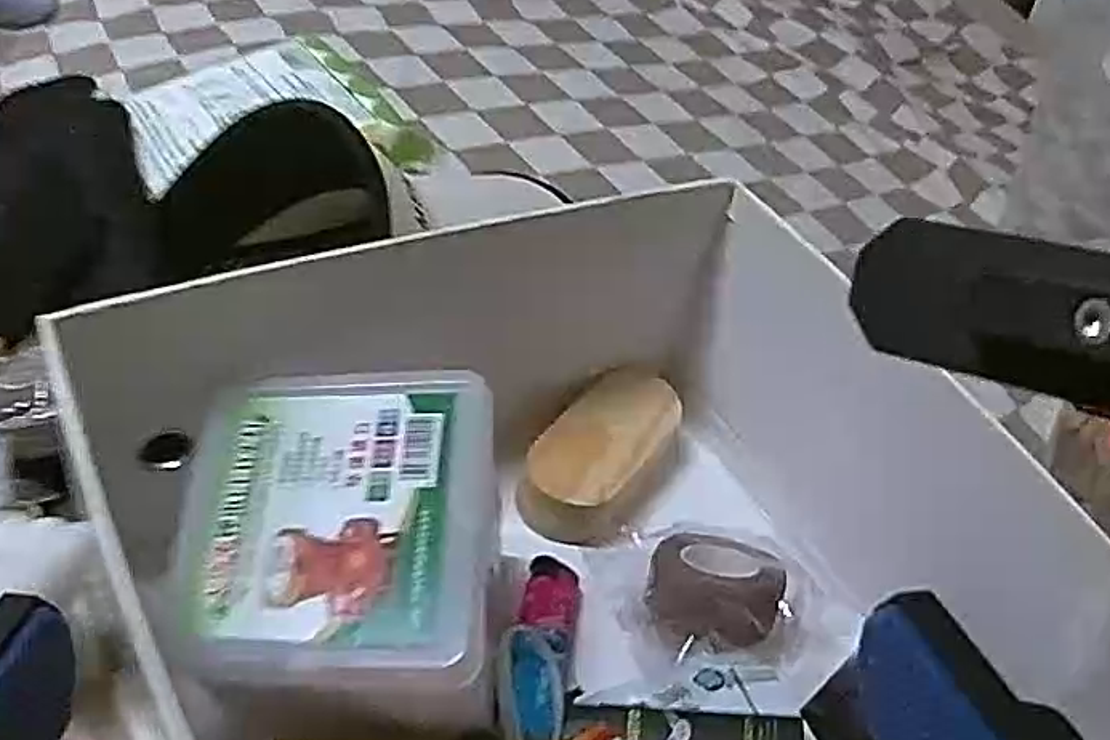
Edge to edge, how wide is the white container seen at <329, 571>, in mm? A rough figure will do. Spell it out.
ninety millimetres

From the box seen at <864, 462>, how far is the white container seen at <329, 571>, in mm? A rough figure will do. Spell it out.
two hundred three millimetres

